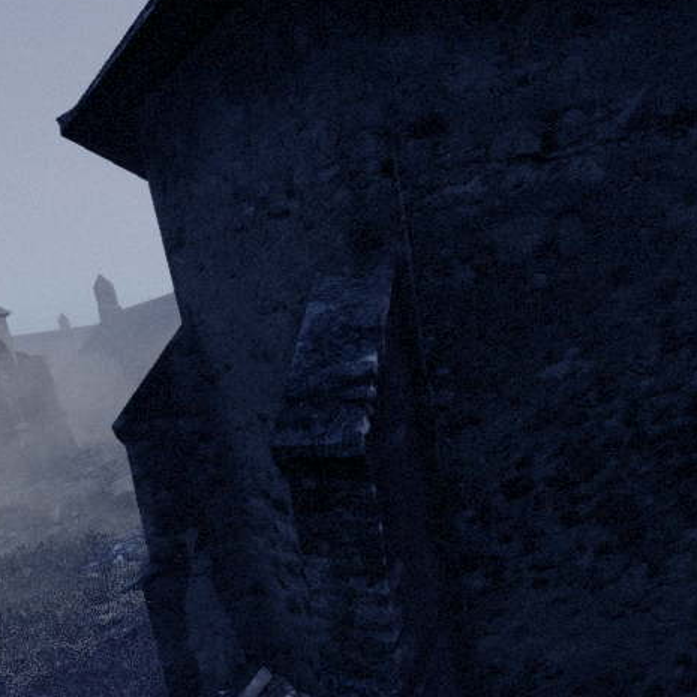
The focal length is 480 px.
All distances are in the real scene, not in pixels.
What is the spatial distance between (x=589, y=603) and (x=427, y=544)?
5.76ft

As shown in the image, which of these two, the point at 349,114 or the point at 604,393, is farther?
the point at 604,393

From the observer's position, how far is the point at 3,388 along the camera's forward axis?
21440 mm

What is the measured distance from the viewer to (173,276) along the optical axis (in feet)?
18.9

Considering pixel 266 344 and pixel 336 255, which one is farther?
pixel 266 344

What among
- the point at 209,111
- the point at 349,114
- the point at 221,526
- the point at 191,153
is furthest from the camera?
the point at 221,526

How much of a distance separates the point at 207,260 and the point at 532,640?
15.9 ft

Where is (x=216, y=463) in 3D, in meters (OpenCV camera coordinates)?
(-1.58, 1.41, 5.70)

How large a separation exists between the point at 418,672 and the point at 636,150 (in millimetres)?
4305

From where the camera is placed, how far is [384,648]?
117 inches

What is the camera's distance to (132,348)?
39.8m

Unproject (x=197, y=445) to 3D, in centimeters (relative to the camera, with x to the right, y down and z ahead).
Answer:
(-178, 117, 562)

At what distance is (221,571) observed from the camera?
571cm

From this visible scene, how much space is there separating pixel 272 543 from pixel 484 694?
2.68 meters

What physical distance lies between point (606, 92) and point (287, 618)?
20.0ft

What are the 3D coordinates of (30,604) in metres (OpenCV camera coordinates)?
(-5.97, 4.84, 8.78)

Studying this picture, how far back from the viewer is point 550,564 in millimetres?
3992

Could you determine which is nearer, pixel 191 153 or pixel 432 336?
pixel 432 336

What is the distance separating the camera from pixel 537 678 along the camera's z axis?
13.3 ft

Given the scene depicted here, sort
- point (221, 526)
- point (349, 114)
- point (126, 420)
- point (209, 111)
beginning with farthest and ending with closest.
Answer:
point (221, 526)
point (126, 420)
point (209, 111)
point (349, 114)

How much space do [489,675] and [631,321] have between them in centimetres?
334

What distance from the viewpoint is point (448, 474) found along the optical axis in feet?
12.7

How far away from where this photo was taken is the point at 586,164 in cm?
382
